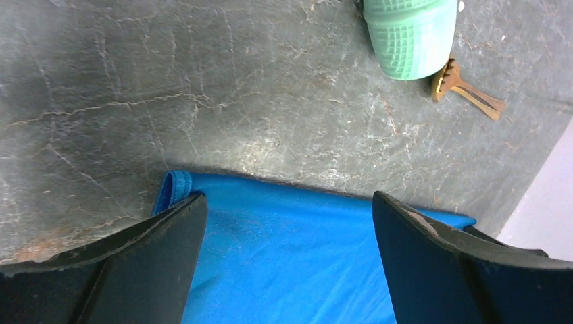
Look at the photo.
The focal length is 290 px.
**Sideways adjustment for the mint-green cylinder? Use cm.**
5.9 centimetres to the right.

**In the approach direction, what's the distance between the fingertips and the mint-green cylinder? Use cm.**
5.6 centimetres.

